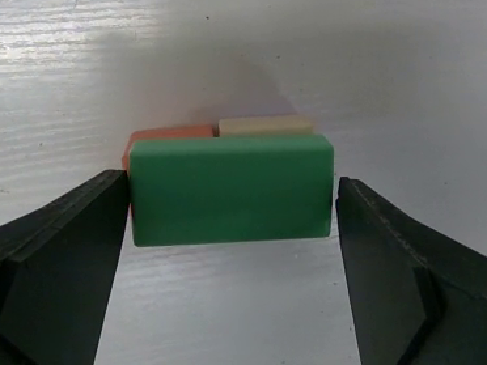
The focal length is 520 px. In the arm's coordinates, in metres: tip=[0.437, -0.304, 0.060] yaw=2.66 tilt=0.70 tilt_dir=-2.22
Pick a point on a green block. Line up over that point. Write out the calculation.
Green block: at (216, 189)
Going straight down, the gripper lands at: (229, 186)
Gap right in the image ≈ -0.004 m
Gap up in the image ≈ 0.001 m
Image right, in the arm's axes = (cos(yaw), sin(yaw)) = (cos(2.66), sin(2.66)) = (-0.886, 0.463)
Image up, in the arm's axes = (-sin(yaw), cos(yaw)) = (-0.463, -0.886)
Move = gap right * image right + gap up * image up = -0.004 * (-0.886, 0.463) + 0.001 * (-0.463, -0.886) = (0.003, -0.003) m
Target = tip + move = (0.437, -0.304) + (0.003, -0.003) = (0.440, -0.307) m
Distance to move = sqrt(0.003^2 + (-0.003)^2) = 0.004 m
Lined up before the move (within 0.02 m)? 0.004 < 0.02, so yes
